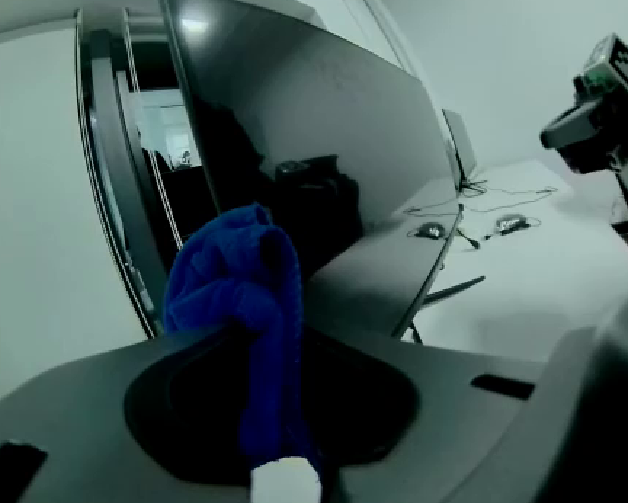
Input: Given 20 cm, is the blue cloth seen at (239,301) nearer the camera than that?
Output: Yes.
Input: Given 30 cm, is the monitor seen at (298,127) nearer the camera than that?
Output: Yes.
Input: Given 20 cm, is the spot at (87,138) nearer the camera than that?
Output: No.
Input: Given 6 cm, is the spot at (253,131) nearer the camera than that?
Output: No.
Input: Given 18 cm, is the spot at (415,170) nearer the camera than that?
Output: No.
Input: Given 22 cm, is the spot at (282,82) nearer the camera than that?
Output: Yes.
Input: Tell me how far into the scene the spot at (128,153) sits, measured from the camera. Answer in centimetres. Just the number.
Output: 39.7
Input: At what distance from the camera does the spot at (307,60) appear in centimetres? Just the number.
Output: 15.0
